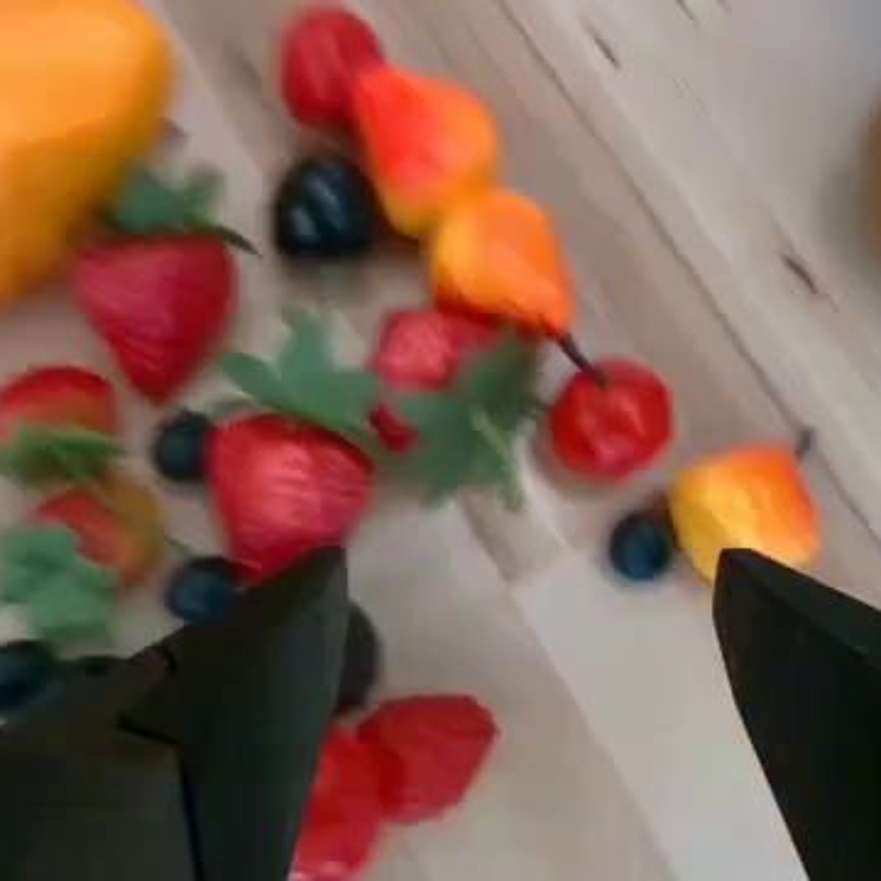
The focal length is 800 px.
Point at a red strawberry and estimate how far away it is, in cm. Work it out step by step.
Location: (427, 735)
Opposite edges: (417, 698), (452, 805)
Apparent size = √((452 − 417)² + (805 − 698)²) = 113 px
Real size ≈ 2.0 cm
Depth = focal length × real size ÷ apparent size = 800 × 2.0 ÷ 113 = 14.2 cm
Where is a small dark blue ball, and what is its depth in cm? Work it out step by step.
Location: (644, 534)
Opposite edges: (642, 512), (642, 581)
Apparent size = 581 − 512 = 69 px
Real size ≈ 1.4 cm
Depth = focal length × real size ÷ apparent size = 800 × 1.4 ÷ 69 = 16.2 cm
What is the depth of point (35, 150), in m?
0.138
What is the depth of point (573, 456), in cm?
16.4
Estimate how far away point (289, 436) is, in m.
0.149
